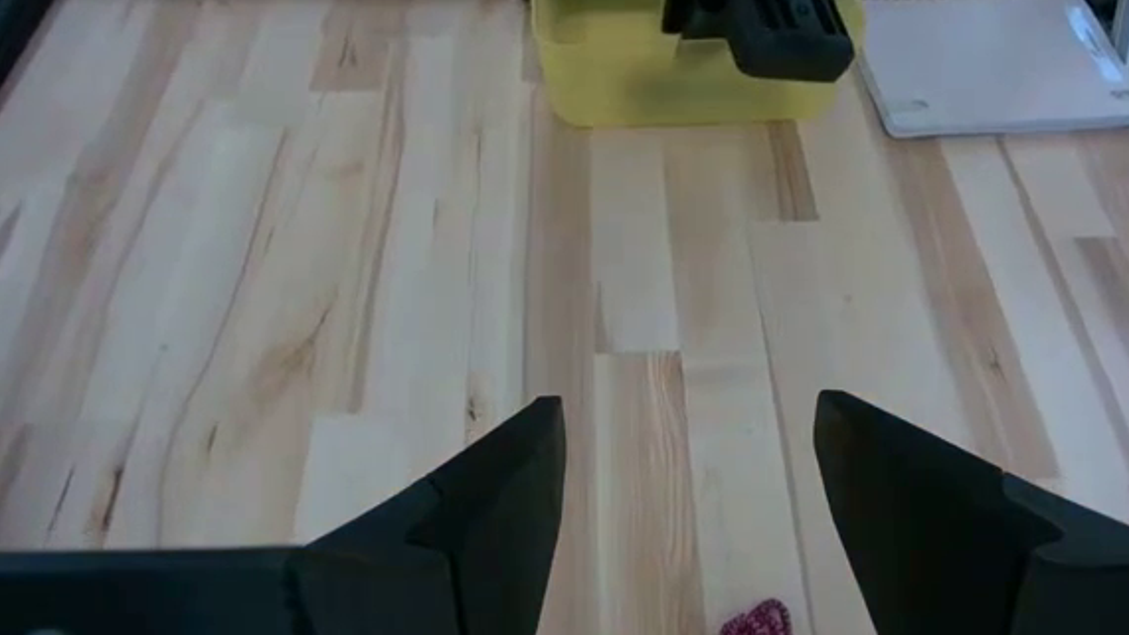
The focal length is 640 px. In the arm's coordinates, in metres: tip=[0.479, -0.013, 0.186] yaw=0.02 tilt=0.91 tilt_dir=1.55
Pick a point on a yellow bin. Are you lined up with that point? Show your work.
Yellow bin: pixel (631, 78)
Spot straight below the gripper: (637, 593)
Error right in the picture: about -0.004 m
Error up in the picture: about 0.259 m
Picture right, in the arm's axes = (cos(yaw), sin(yaw)) = (cos(0.02), sin(0.02)) = (1.000, 0.020)
Picture up, in the arm's axes = (-sin(yaw), cos(yaw)) = (-0.020, 1.000)
Move = error right * picture right + error up * picture up = -0.004 * (1.000, 0.020) + 0.259 * (-0.020, 1.000) = (-0.009, 0.259) m
New position = tip + move = (0.479, -0.013) + (-0.009, 0.259) = (0.470, 0.246) m
Length of the move = sqrt((-0.009)^2 + 0.259^2) = 0.259 m
Lined up (within 0.02 m)? 0.259 >= 0.02, so no
